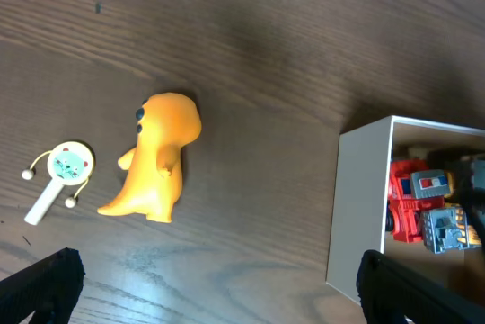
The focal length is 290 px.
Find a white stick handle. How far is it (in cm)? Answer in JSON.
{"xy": [53, 189], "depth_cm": 32.9}
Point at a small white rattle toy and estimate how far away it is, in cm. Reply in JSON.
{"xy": [71, 158], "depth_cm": 33.5}
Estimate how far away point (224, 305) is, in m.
0.343
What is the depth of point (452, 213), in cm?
29.8
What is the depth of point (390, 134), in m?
0.272
